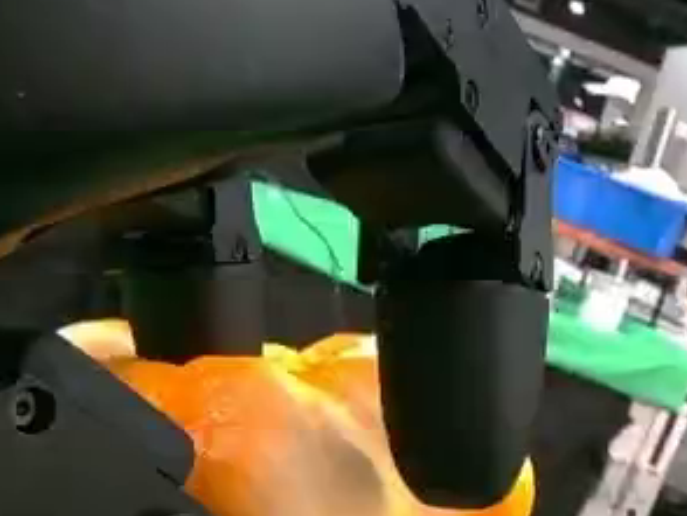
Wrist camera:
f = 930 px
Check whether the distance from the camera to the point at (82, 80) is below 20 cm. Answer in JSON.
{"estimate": true}
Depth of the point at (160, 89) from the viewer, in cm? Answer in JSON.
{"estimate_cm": 7.2}
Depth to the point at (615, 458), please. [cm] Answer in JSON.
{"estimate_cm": 106.4}
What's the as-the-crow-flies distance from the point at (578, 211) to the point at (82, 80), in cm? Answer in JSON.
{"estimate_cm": 112.7}
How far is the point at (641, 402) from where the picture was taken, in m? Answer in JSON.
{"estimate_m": 1.050}
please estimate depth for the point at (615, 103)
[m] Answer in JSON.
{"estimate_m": 6.505}
